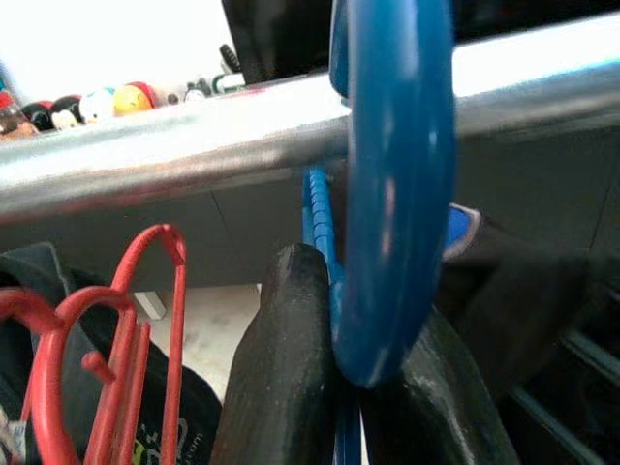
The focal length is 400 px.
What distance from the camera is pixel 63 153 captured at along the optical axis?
0.336ft

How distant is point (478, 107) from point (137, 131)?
0.265ft

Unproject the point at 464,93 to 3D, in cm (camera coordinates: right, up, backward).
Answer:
(3.3, 3.0, -8.5)

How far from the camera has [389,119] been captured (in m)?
0.05

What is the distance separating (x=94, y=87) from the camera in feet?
3.74

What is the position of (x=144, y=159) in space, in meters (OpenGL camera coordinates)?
(-0.042, 0.018, -0.100)

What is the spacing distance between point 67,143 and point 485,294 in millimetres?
150

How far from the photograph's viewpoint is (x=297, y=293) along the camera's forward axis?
0.07 metres

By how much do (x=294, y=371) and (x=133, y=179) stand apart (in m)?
0.07

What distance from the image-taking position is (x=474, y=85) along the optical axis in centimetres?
8.4

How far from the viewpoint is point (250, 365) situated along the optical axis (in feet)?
0.20

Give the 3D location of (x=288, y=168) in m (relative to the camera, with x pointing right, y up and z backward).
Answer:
(-0.006, 0.016, -0.100)

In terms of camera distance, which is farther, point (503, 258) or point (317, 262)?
point (503, 258)

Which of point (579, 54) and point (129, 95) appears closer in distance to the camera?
point (579, 54)

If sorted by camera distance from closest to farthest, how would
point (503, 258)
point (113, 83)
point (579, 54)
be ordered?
point (579, 54), point (503, 258), point (113, 83)

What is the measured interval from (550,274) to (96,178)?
147 mm

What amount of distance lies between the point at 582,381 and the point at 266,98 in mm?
153

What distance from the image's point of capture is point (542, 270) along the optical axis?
0.459ft

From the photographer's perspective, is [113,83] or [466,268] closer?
[466,268]

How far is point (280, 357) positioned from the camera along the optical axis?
0.195 feet

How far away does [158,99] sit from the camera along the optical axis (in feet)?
3.71

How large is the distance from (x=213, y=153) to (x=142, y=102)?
109.4 centimetres

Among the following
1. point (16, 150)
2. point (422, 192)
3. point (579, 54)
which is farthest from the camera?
point (16, 150)
